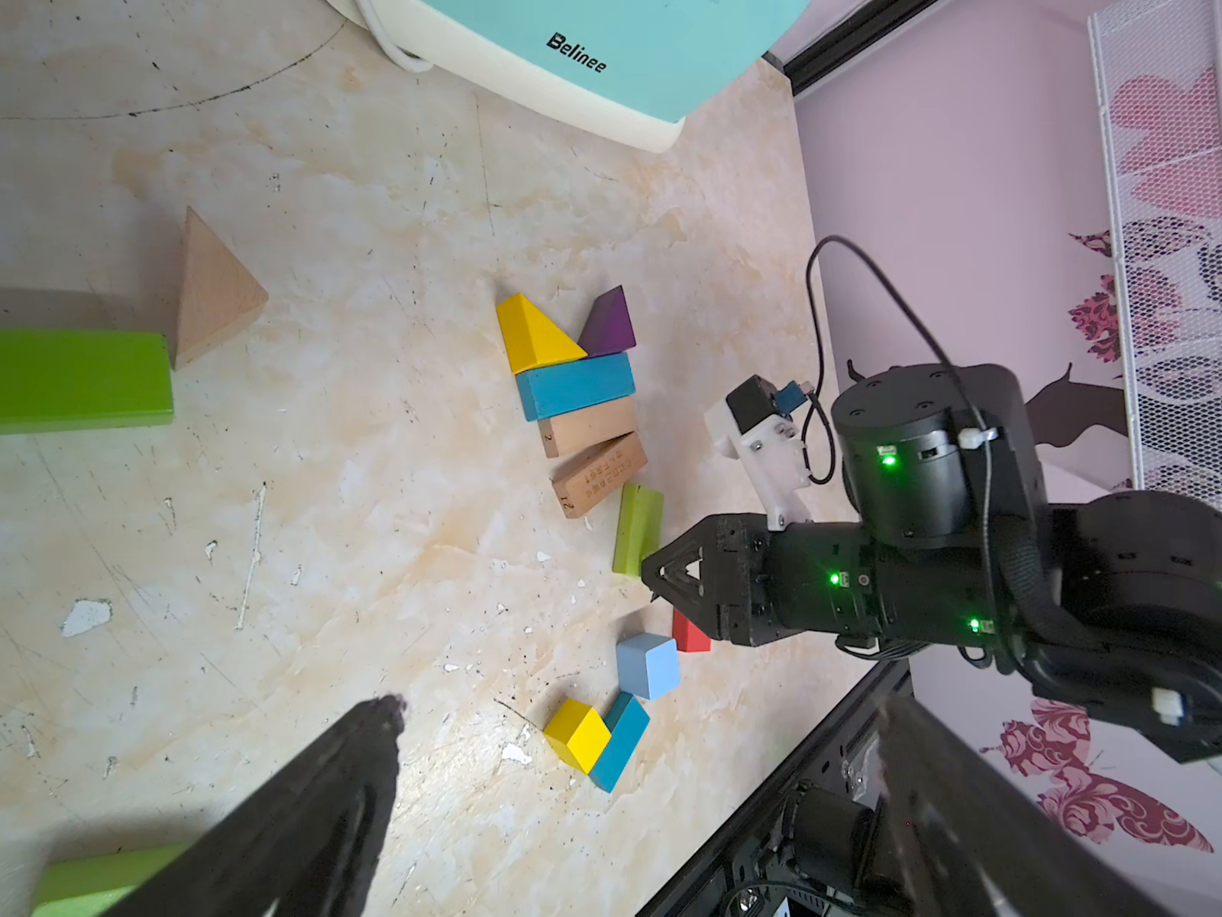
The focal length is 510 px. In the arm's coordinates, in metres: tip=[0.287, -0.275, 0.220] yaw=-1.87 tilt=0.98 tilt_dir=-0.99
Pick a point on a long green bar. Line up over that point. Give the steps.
Long green bar: pixel (34, 380)
Going straight down, the gripper lands at: (328, 630)
Offset right in the picture ≈ -0.103 m
Offset up in the picture ≈ 0.082 m
Picture right, in the arm's axes = (cos(yaw), sin(yaw)) = (cos(-1.87), sin(-1.87)) = (-0.295, -0.956)
Picture up, in the arm's axes = (-sin(yaw), cos(yaw)) = (0.956, -0.295)
Move = offset right × picture right + offset up × picture up = -0.103 × (-0.295, -0.956) + 0.082 × (0.956, -0.295) = (0.109, 0.074) m
Target = tip + move = (0.287, -0.275) + (0.109, 0.074) = (0.396, -0.201) m
Distance to move = √(0.109² + 0.074²) = 0.132 m
Already lined up (within 0.02 m)? 0.132 ≥ 0.02, so no
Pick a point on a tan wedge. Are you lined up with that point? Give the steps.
Tan wedge: pixel (212, 289)
Going straight down, the gripper lands at: (328, 630)
Offset right in the picture ≈ -0.064 m
Offset up in the picture ≈ 0.128 m
Picture right, in the arm's axes = (cos(yaw), sin(yaw)) = (cos(-1.87), sin(-1.87)) = (-0.295, -0.956)
Picture up, in the arm's axes = (-sin(yaw), cos(yaw)) = (0.956, -0.295)
Move = offset right × picture right + offset up × picture up = -0.064 × (-0.295, -0.956) + 0.128 × (0.956, -0.295) = (0.141, 0.023) m
Target = tip + move = (0.287, -0.275) + (0.141, 0.023) = (0.428, -0.252) m
Distance to move = √(0.141² + 0.023²) = 0.143 m
Lined up (within 0.02 m)? 0.143 ≥ 0.02, so no
